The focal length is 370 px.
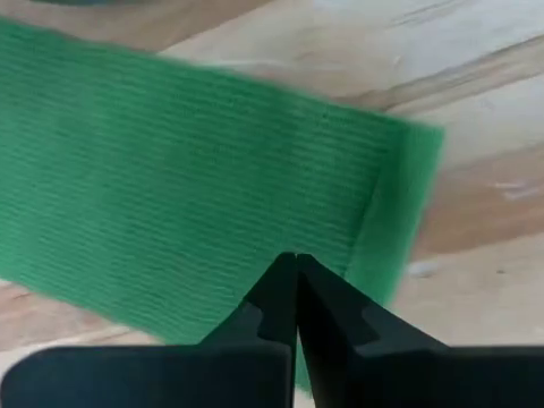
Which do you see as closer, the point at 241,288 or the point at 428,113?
the point at 428,113

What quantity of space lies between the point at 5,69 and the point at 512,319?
187 mm

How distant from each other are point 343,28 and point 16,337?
0.179 metres

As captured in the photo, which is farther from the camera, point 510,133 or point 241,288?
point 241,288

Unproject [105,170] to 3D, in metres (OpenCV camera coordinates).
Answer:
(-0.059, -0.012, 0.127)

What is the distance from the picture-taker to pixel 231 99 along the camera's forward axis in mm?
113

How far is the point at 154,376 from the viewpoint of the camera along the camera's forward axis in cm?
3.5

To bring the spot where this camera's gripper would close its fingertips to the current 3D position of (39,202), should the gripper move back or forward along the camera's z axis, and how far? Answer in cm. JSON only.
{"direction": "forward", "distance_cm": 2.7}

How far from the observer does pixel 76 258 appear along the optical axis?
5.49 inches

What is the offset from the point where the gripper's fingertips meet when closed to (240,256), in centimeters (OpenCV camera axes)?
(-1.8, -0.1, 1.5)

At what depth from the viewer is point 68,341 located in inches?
5.96

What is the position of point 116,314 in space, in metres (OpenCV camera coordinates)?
(-0.062, 0.044, 0.143)

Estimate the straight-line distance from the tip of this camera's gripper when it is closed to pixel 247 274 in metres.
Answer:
0.023

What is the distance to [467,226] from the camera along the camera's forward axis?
110 millimetres

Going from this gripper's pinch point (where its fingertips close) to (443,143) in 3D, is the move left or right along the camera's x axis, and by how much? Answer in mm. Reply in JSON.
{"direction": "right", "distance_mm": 41}

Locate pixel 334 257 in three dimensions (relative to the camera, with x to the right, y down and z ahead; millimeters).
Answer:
(20, 17, 117)

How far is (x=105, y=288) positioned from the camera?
5.52 inches

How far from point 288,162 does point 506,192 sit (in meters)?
0.063

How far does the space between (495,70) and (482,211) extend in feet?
0.127

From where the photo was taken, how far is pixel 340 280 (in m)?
0.086

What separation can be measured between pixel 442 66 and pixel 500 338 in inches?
3.36

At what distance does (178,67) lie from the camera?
4.47 inches

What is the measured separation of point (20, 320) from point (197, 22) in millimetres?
143

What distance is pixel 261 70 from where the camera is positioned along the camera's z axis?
0.109 meters
